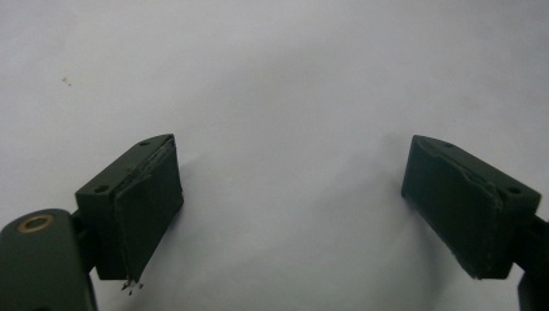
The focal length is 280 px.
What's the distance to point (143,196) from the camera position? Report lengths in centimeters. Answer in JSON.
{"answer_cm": 7.1}

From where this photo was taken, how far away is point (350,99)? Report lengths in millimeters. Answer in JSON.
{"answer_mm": 121}

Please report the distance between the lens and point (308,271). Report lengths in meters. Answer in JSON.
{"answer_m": 0.093}

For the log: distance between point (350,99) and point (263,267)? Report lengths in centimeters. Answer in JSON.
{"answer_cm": 7.7}

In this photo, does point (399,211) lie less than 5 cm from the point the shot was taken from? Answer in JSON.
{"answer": false}

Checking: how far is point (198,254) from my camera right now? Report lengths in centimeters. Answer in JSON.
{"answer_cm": 9.4}

